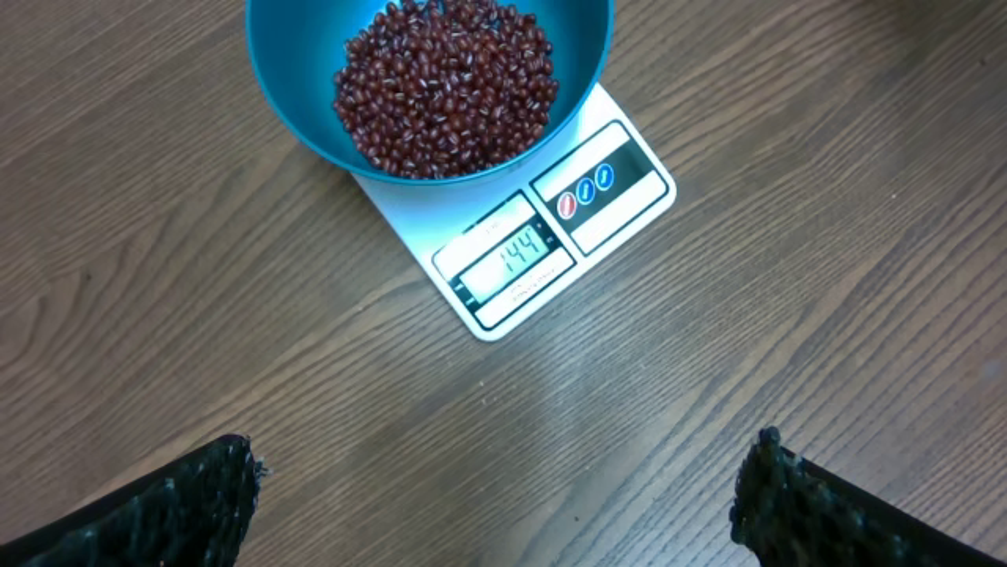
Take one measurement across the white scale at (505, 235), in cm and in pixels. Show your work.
Physical span ~ 15.2 cm
Edge pixels: (420, 264), (622, 112)
Span in pixels = sqrt((622 - 420)**2 + (264 - 112)**2) = 253 px
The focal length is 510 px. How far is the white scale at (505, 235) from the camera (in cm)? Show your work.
Distance = focal length * physical span / span in pixels = 510 * 15.2 / 253 = 30.6 cm
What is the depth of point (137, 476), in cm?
30.4
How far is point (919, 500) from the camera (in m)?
0.302
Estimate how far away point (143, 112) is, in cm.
33.3
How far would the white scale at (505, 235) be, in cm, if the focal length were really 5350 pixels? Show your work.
Distance = focal length * physical span / span in pixels = 5350 * 15.2 / 253 = 321.4 cm
